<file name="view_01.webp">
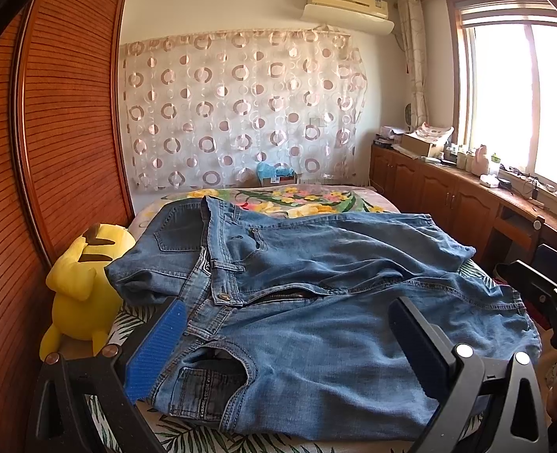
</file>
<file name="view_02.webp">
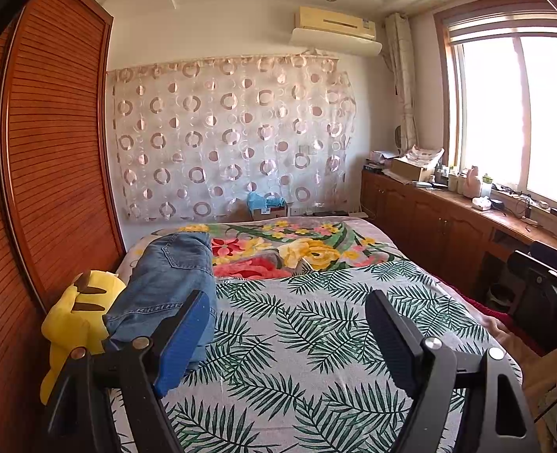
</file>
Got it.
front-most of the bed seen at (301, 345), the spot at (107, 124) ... bed seen at (301, 345)
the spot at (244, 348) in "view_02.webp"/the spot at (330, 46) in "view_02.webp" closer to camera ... spot at (244, 348) in "view_02.webp"
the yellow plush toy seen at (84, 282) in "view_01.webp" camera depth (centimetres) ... 39.4
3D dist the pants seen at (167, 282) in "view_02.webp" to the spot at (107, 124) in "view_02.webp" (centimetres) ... 202.0
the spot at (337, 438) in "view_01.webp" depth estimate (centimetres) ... 14.0
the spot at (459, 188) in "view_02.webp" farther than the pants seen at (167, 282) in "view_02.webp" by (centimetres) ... 102.9
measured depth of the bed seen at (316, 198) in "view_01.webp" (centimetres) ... 135.4
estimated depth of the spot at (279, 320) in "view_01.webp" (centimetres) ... 25.5
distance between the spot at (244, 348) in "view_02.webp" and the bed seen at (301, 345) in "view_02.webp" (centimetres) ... 9.0
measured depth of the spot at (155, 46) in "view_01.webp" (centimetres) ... 142.1
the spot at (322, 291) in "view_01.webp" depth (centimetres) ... 30.4
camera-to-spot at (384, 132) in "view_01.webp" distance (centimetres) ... 196.6
